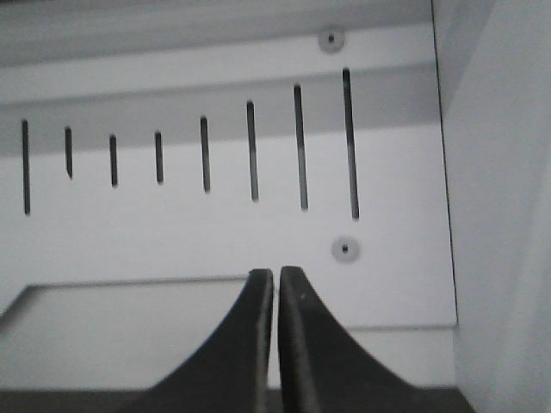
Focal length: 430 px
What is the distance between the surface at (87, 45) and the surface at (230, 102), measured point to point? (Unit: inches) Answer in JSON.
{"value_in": 13.4}
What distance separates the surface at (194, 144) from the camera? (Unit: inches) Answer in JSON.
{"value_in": 35.1}
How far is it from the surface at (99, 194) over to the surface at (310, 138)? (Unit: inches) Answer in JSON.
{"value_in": 18.2}
